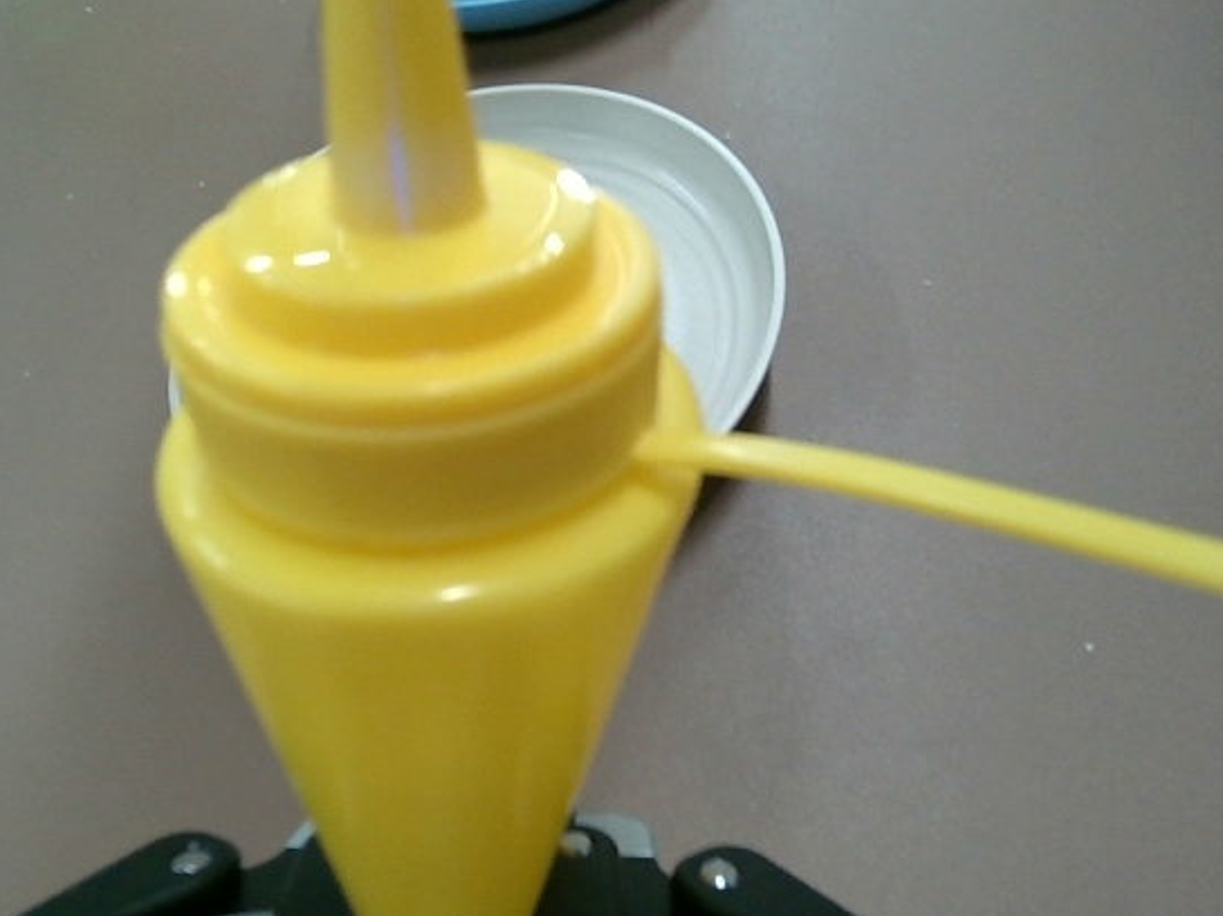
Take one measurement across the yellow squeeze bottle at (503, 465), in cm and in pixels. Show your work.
Physical span ≈ 5.4 cm
Edge pixels: (163, 453), (692, 472)
Apparent span = √((692 - 163)² + (472 - 453)²) = 529 px
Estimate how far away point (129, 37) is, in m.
0.446
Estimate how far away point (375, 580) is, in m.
0.077
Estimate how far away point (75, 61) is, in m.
0.442
